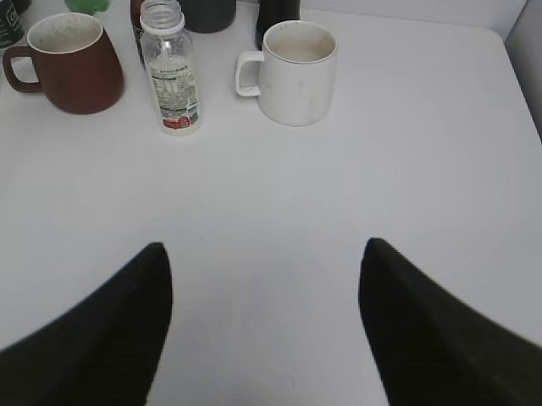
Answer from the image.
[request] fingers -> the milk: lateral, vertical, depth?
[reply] About 8.7 centimetres left, 1.3 centimetres up and 30.8 centimetres forward.
